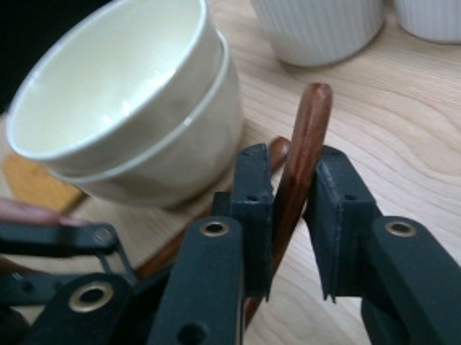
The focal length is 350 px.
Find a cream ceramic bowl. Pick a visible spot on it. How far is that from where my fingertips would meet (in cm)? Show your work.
Where the fingertips would meet: at (286, 171), depth: about 11.2 cm
Cream ceramic bowl: at (173, 171), depth: about 17.2 cm
Forward = object depth - fingertip depth = 17.2 - 11.2 = 6.0 cm
Right of the fingertips: about -5.1 cm
Down from the fingertips: about 0.3 cm
Distance = sqrt(forward^2 + right^2 + down^2) = sqrt(6.0^2 + (-5.1)^2 + 0.3^2) = 7.9 cm
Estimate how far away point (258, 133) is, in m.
0.230
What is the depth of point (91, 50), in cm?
22.3
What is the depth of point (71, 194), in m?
0.258
